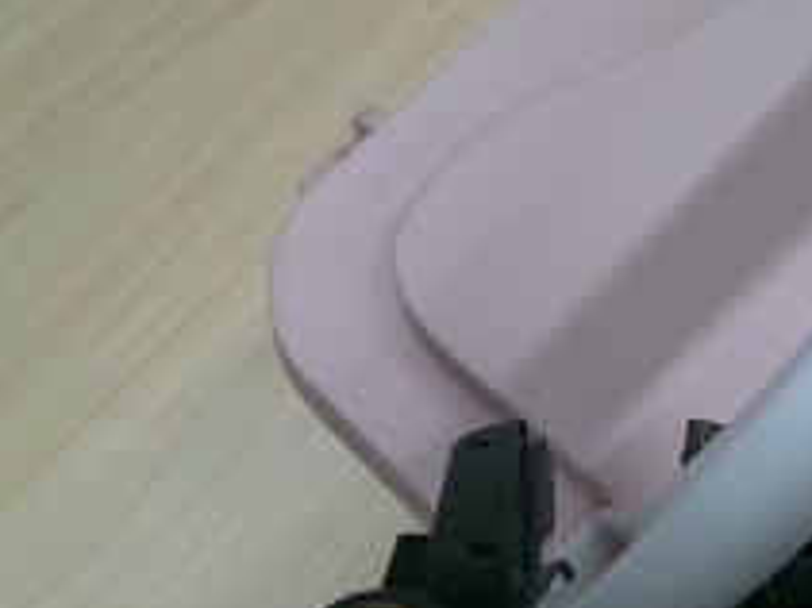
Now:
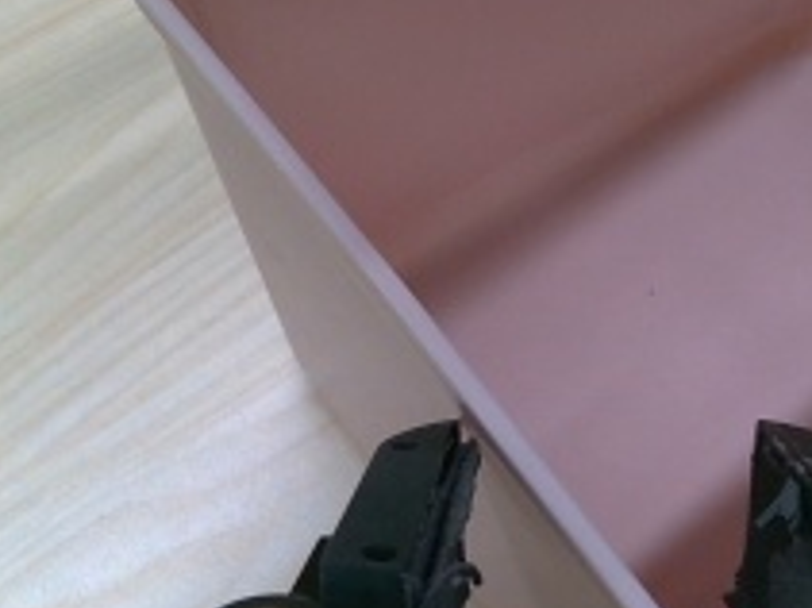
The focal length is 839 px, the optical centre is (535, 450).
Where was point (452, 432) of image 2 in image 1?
on the gripper
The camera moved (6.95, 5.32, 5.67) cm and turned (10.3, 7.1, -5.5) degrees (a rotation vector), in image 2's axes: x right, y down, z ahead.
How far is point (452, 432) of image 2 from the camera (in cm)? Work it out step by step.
In image 1: it moves with the camera, so can't triangulate
Depth: about 9.3 cm
